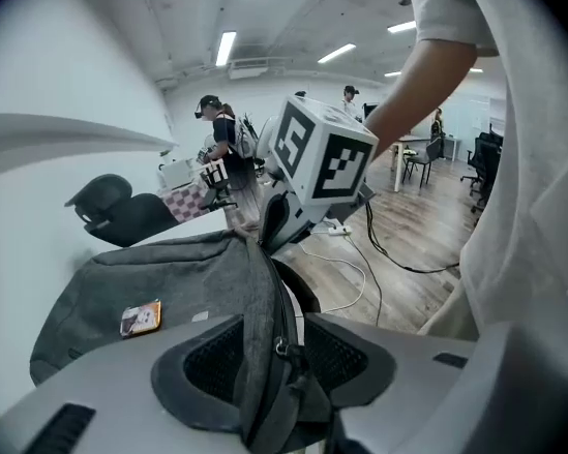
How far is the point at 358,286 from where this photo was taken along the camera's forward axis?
98.0cm

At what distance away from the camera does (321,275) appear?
111.3 cm

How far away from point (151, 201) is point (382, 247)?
5.185ft

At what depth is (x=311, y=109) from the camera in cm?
10.1

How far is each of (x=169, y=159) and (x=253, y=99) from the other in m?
3.631

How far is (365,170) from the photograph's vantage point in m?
0.131

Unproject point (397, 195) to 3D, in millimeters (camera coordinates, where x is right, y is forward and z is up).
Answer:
(1607, 1959, 456)

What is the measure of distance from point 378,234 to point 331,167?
60.96 inches

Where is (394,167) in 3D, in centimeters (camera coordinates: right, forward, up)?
(228.2, 280.7, 125.9)

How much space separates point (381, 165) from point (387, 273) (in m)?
3.126

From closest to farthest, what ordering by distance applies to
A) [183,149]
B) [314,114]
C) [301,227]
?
[314,114] < [301,227] < [183,149]

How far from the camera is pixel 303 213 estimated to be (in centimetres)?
17.1

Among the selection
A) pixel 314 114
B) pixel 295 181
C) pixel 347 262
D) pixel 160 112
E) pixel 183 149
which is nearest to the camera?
pixel 314 114

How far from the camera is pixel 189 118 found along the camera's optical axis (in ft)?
10.549

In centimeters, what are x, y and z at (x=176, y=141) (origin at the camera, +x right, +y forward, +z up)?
(-266.7, 320.2, 223.3)

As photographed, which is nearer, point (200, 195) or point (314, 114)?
point (314, 114)

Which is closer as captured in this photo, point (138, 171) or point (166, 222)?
point (166, 222)

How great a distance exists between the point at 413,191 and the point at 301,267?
2174 mm

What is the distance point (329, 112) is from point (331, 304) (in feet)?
3.352

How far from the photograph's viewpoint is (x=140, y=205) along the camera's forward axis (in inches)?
18.16

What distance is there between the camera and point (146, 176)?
1.448 m

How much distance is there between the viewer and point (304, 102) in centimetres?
10.7
